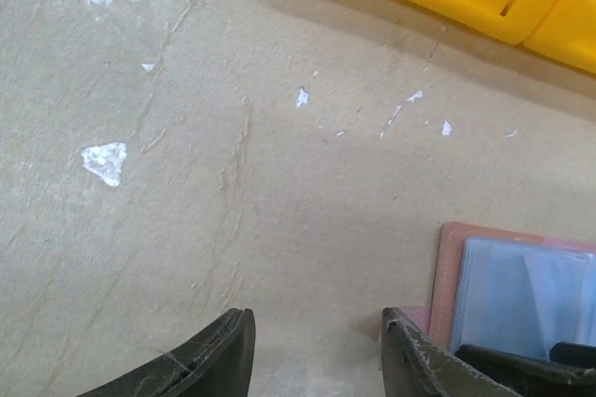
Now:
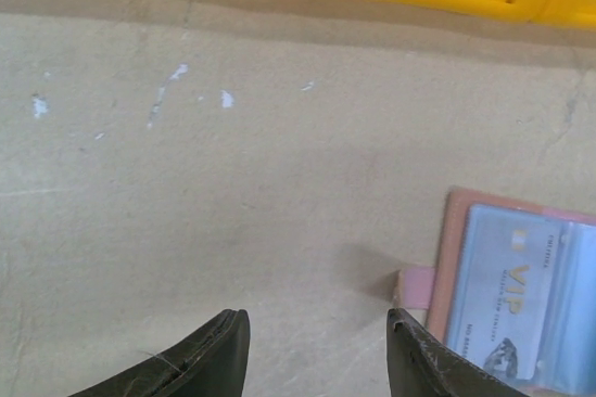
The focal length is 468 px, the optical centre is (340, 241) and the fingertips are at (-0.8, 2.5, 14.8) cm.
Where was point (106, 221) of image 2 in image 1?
[325, 208]
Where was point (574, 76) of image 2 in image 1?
out of view
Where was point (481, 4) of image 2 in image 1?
out of view
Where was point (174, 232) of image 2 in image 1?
[376, 232]
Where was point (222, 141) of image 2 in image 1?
[434, 163]
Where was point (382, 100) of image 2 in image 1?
[568, 161]
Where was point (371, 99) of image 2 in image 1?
[559, 157]
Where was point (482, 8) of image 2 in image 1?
out of view
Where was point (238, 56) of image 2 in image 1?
[463, 95]
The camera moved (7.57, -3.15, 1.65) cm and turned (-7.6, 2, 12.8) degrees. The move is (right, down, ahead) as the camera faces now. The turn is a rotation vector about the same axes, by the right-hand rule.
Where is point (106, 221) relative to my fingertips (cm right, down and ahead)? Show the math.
In image 1: (325, 208)
Lens distortion: small
Corrected for the turn = (325, 208) rotated by (7.6, -2, -12.8) degrees = (294, 151)
Shift in x = 294 - 106 = 188 px
Pixels from centre = 294 - 340 = -46 px
Depth = (focal length * move right - pixels from centre * move ahead) / shift = (468 * 7.57 - (-46) * 1.65) / 188 = (3542.76 - (-75.9)) / 188 = 3618.66 / 188 = 19.2 cm
Right of the camera = (x - centre x) * depth / focal length = (106 - 340) * 19.2 / 468 = -9.6 cm
Down from the camera = (y - centre y) * depth / focal length = (221 - 241) * 19.2 / 468 = -0.8 cm
Offset = (right, down, depth) - fingertips = (-9.6, -0.8, 19.2) - (-0.8, 2.5, 14.8) = (-8.8, -3.3, 4.4) cm
Would closing now pinch that exact spot? no
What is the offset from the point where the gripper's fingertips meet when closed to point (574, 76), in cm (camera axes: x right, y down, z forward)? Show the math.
In image 1: out of view, so can't triangulate
Estimated depth ≈ 25.8 cm
Right of the camera ≈ 13.1 cm
Down from the camera ≈ -9.2 cm
Offset = (right, down, depth) - fingertips = (13.1, -9.2, 25.8) - (-0.8, 2.5, 14.8) = (13.9, -11.7, 11.0) cm
Would closing now pinch that exact spot? no
